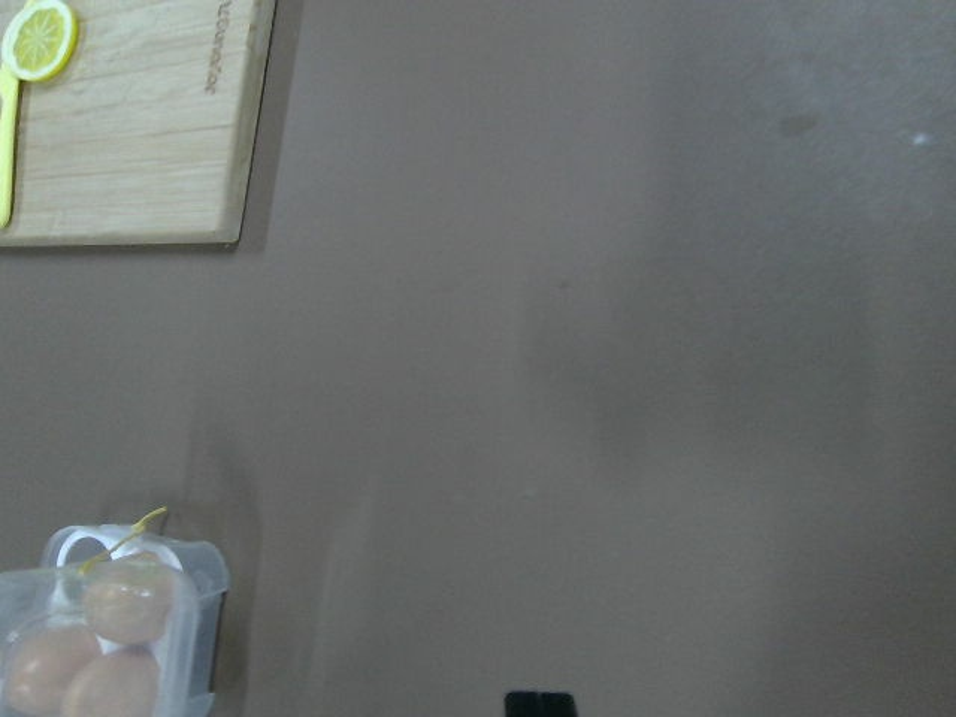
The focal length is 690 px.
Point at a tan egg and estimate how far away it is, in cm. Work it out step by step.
Pixel: (51, 656)
Edges: (17, 644), (69, 682)
Apparent span = sqrt((69 - 17)**2 + (682 - 644)**2) = 64 px
True span ~ 3.2 cm
Distance from the camera = focal length * true span / apparent span = 690 * 3.2 / 64 = 34.5 cm
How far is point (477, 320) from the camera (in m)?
0.329
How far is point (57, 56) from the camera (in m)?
0.464
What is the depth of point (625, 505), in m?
0.288
